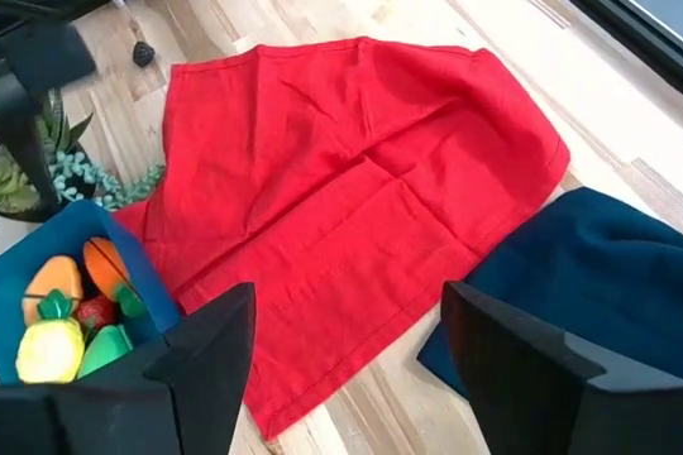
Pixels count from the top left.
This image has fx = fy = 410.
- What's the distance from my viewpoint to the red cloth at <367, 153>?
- 38.4 centimetres
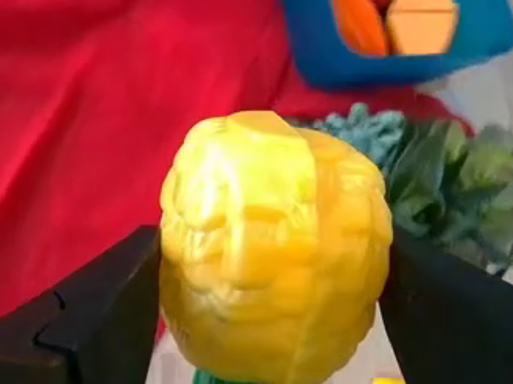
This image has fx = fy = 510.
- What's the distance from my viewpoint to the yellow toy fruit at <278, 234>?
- 8.4 centimetres
